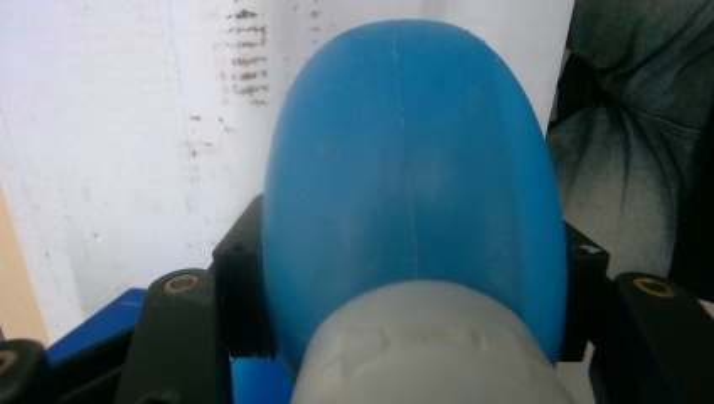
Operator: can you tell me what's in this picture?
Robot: a black gripper is holding a rounded blue plastic object with a pale grey cap-like part over a marked white surface, with someone's grey clothing at the right.
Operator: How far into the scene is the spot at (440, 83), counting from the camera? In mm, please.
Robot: 77 mm
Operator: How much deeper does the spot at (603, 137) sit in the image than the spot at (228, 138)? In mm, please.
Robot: 106 mm
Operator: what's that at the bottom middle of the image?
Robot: a pale grey, rounded cap-like part
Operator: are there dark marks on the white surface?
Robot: yes, there are some dark smudges
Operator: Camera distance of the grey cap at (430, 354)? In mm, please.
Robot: 51 mm
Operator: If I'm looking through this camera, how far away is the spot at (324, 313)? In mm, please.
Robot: 70 mm
